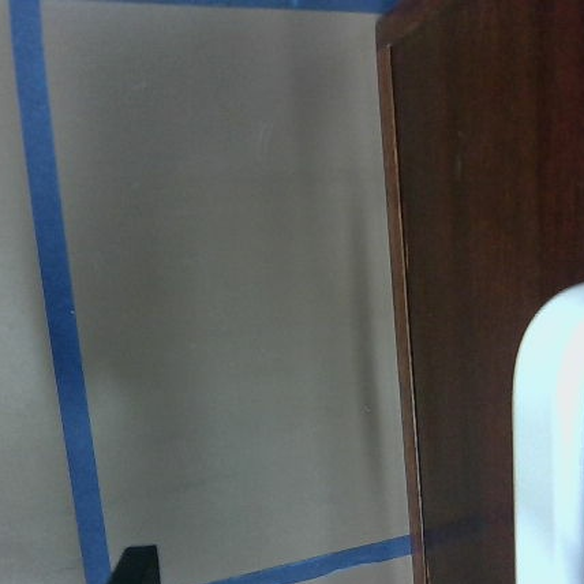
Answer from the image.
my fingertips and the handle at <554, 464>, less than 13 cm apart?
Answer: yes
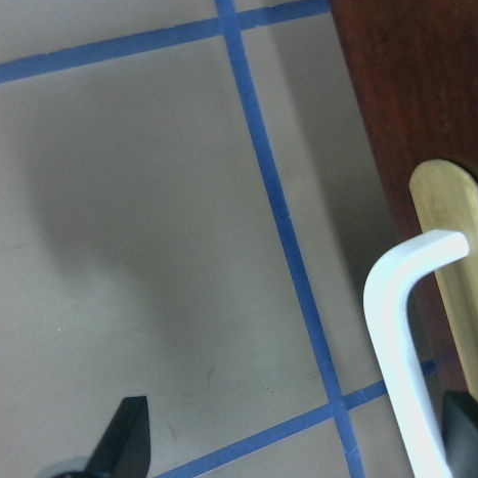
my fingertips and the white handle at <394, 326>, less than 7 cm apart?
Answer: yes
